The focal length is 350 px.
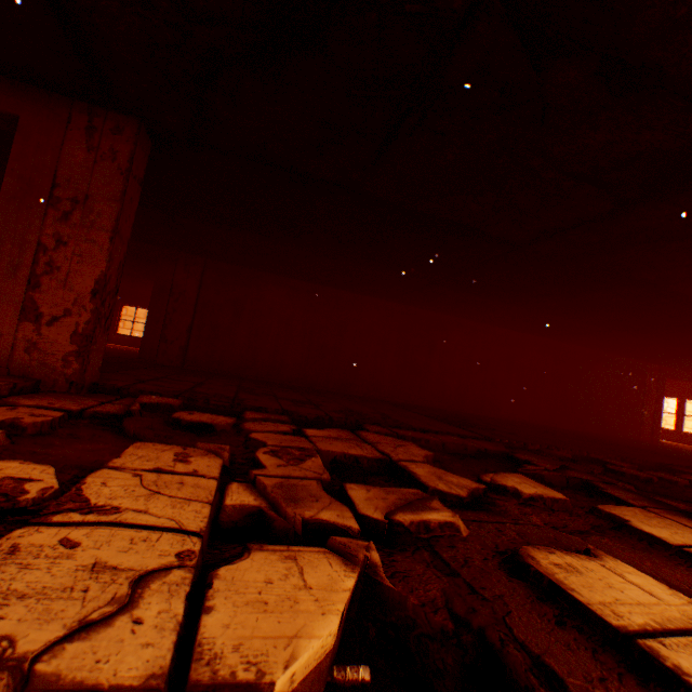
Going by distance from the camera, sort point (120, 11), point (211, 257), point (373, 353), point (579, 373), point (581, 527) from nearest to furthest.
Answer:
point (581, 527), point (120, 11), point (211, 257), point (373, 353), point (579, 373)

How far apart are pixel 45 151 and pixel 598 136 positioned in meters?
4.81

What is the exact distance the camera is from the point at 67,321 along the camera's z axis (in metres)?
3.23

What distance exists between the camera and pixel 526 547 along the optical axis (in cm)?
143

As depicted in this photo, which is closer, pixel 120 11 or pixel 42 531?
pixel 42 531

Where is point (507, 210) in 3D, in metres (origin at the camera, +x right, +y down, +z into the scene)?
(1.87, -1.57, 4.01)

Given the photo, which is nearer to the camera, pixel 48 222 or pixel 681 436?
pixel 48 222

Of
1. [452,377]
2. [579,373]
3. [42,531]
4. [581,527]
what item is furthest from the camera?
[579,373]

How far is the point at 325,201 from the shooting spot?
14.6ft

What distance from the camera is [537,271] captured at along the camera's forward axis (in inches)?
218

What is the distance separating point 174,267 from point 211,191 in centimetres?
399

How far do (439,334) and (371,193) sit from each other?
639 cm

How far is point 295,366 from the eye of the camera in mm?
8758

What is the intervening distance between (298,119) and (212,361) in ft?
20.7

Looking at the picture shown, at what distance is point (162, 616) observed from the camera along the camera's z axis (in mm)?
795

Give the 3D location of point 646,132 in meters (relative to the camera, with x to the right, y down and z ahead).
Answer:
(2.27, -1.62, 2.62)

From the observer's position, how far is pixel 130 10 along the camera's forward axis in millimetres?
2316

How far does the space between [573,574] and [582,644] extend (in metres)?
0.34

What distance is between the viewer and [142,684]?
0.64 m

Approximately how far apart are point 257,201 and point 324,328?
4.52 m

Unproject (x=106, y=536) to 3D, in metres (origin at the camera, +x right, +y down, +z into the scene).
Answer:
(-0.71, 0.57, 1.03)

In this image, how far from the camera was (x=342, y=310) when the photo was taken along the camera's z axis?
912cm

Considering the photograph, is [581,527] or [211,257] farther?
[211,257]
